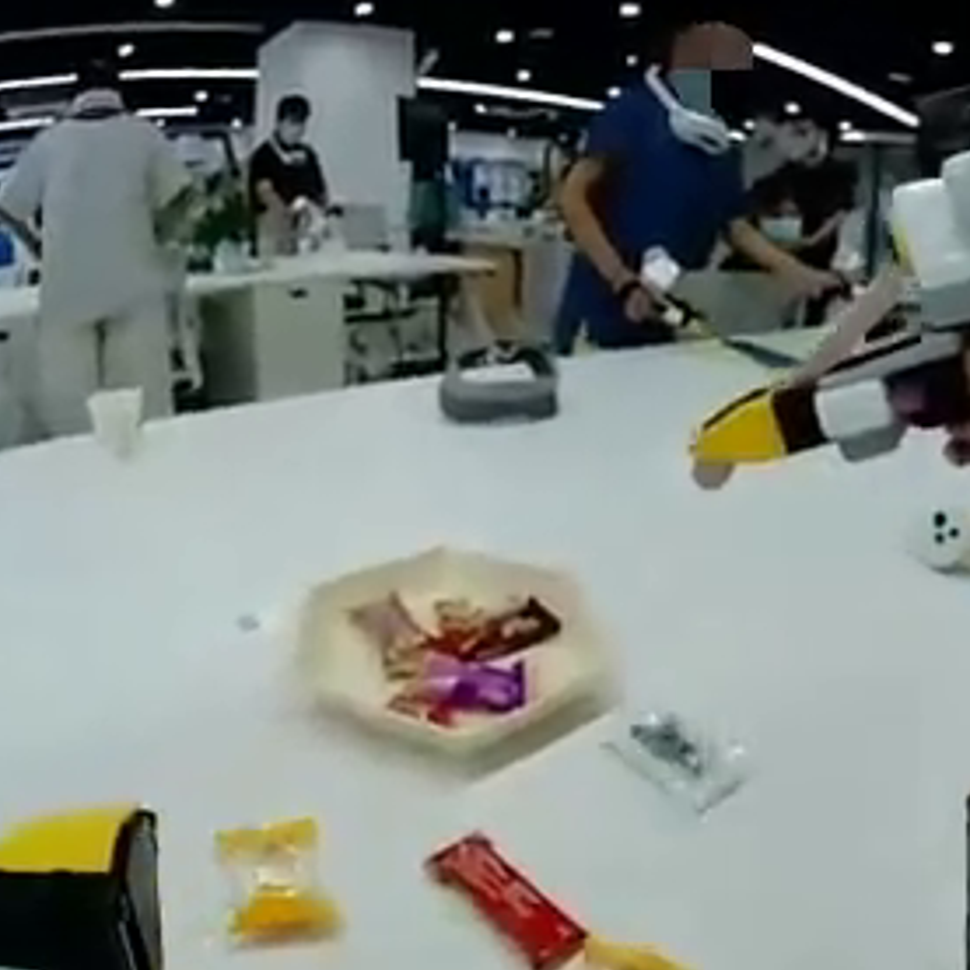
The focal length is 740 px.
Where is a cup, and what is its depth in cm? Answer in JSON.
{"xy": [113, 411], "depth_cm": 77.7}
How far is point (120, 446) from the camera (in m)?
0.788
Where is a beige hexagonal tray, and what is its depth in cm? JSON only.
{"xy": [337, 663], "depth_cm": 46.5}
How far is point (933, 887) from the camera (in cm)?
29.8
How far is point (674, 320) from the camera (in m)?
1.615
